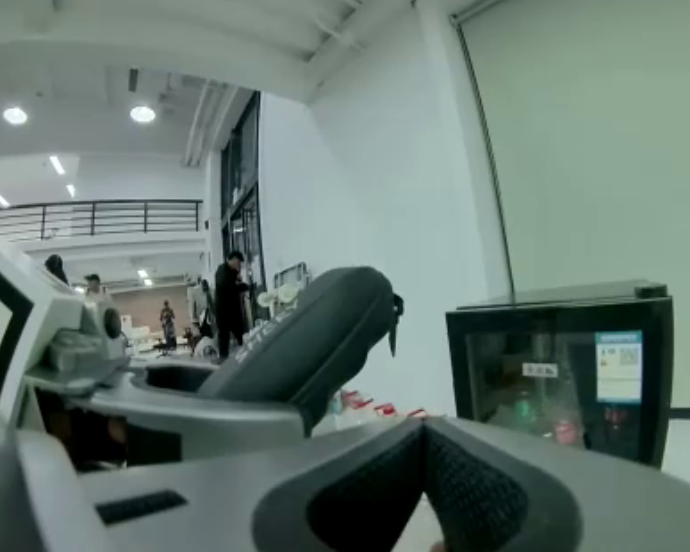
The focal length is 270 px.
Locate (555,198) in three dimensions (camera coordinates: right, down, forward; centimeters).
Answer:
(84.7, -33.8, 87.0)

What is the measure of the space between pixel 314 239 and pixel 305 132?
91.5cm

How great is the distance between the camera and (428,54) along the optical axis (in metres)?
1.09

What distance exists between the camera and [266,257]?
2939mm

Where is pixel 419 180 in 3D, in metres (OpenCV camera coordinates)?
(0.356, -0.481, 1.264)

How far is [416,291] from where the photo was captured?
1.33 meters

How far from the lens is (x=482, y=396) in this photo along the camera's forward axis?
0.44 meters

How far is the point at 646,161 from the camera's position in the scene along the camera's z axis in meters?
0.55

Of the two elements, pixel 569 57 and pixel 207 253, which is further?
pixel 207 253

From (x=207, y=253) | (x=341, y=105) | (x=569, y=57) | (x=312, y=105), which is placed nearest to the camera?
(x=569, y=57)

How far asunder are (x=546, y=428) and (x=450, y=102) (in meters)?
1.26

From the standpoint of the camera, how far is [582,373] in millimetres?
289

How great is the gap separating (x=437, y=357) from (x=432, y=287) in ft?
1.16

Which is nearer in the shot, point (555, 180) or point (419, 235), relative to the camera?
point (555, 180)

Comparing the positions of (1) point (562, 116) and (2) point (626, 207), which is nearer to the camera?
(2) point (626, 207)

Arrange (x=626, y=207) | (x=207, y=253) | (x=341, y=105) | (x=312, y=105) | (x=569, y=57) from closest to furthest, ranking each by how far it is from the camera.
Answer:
1. (x=626, y=207)
2. (x=569, y=57)
3. (x=341, y=105)
4. (x=312, y=105)
5. (x=207, y=253)

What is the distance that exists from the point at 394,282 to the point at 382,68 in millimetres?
1315

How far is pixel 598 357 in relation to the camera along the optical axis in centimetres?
26.9

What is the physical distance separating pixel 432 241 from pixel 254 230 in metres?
3.67

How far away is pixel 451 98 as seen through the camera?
101.2cm

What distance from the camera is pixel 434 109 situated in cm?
116.6

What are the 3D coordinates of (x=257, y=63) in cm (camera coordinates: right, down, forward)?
(-73.5, -157.9, 177.5)

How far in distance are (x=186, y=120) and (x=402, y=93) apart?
6265mm
